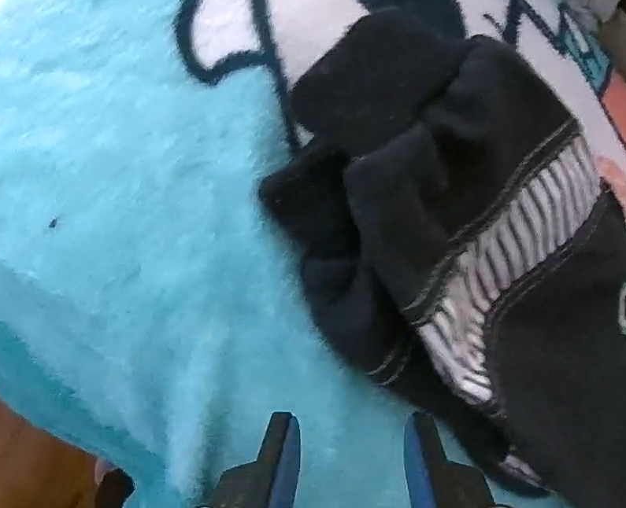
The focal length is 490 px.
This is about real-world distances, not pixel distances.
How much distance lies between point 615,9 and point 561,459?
346 mm

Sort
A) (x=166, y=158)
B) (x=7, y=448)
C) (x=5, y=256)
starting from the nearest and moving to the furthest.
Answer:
(x=5, y=256), (x=166, y=158), (x=7, y=448)

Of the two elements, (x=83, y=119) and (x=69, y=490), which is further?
(x=69, y=490)

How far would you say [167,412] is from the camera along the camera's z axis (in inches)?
5.37

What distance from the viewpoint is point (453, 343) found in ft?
0.50

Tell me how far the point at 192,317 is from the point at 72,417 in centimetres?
6.2

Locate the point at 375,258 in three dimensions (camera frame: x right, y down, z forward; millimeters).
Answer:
(19, 1, 145)

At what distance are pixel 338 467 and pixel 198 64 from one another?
0.474ft

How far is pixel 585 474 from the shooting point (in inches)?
7.40

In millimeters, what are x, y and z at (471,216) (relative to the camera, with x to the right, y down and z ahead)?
(52, -13, 154)

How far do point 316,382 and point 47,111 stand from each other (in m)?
0.12

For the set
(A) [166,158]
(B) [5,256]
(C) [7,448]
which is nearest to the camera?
(B) [5,256]

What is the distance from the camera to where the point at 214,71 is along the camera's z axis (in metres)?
0.16

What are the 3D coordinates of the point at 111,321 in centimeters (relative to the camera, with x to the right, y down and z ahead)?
(-5.8, 1.8, 12.9)

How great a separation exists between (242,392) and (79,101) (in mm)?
104

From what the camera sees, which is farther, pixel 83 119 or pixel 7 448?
pixel 7 448

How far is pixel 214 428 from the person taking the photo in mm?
139

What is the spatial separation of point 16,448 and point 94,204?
0.76 m

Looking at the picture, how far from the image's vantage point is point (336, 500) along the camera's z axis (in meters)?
0.15

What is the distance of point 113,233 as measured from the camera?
0.13 meters

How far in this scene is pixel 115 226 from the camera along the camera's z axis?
0.436ft

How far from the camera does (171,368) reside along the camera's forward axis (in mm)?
134

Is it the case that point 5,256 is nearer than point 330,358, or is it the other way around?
point 5,256
